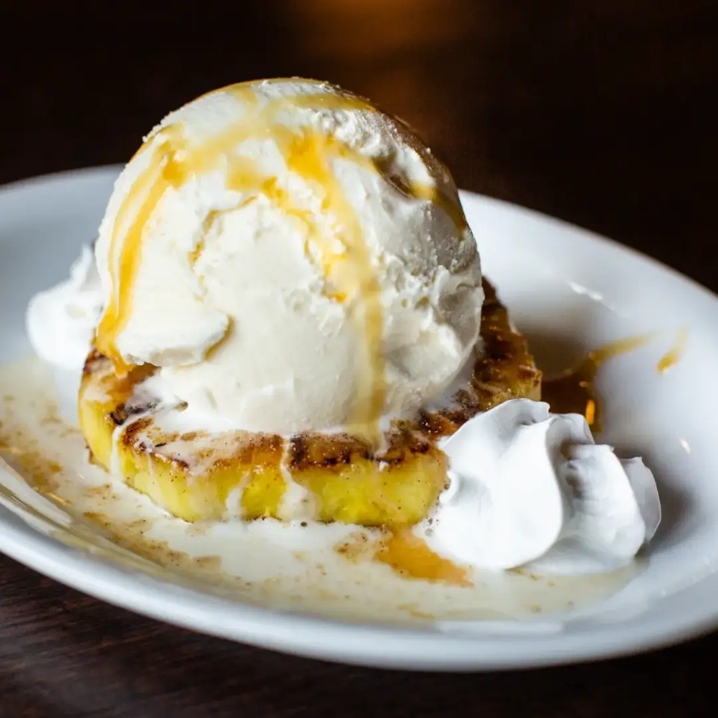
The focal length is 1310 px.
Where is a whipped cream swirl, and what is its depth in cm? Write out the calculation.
Location: (540, 496)
Edge pixels: (449, 483), (658, 511)
Apparent span = √((658 - 449)² + (511 - 483)²) = 211 px
True span ≈ 3.7 cm
Depth = focal length · true span / apparent span = 1310 · 3.7 / 211 = 23.0 cm
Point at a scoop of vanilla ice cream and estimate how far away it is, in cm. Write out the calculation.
Location: (288, 260)
Edge pixels: (110, 205), (477, 320)
Apparent span = √((477 - 110)² + (320 - 205)²) = 385 px
True span ≈ 7.1 cm
Depth = focal length · true span / apparent span = 1310 · 7.1 / 385 = 24.2 cm
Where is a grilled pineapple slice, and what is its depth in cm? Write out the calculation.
Location: (302, 457)
Edge pixels: (97, 461), (538, 396)
Apparent span = √((538 - 97)² + (461 - 396)²) = 446 px
True span ≈ 8.3 cm
Depth = focal length · true span / apparent span = 1310 · 8.3 / 446 = 24.4 cm
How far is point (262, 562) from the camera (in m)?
0.23
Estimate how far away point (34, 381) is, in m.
0.28
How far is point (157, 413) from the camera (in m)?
0.25
